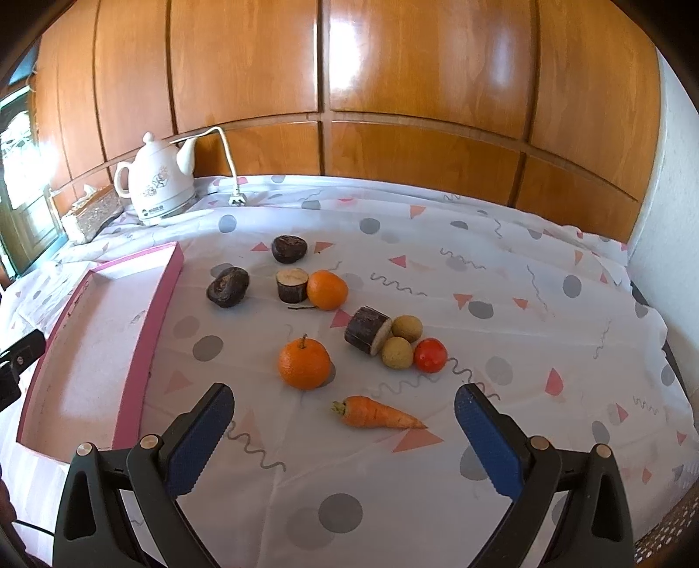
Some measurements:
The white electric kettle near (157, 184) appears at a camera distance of 39cm.
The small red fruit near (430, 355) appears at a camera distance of 20cm.
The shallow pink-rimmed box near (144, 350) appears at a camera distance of 19cm.
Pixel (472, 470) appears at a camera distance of 14cm.
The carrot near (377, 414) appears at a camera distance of 17cm.
